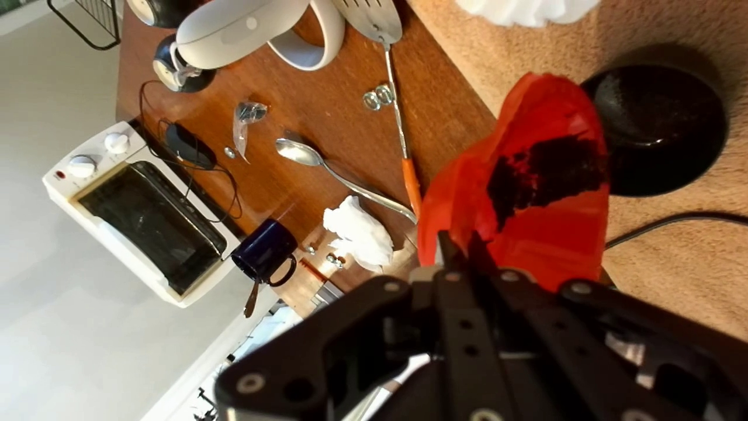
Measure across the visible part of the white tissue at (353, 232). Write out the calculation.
Real span ≈ 10.7 cm
Edge pixels: (333, 209), (382, 265)
Span in the image = √((382 − 333)² + (265 − 209)²) = 74 px
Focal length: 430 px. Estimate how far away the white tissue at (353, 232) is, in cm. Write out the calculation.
Distance from the camera = focal length × real span / span in the image = 430 × 10.7 / 74 = 62.2 cm
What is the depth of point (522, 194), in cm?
20.5
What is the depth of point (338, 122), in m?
0.483
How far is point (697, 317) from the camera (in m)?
0.346
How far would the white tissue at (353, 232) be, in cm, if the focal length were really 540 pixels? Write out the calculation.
Distance from the camera = focal length × real span / span in the image = 540 × 10.7 / 74 = 78.1 cm
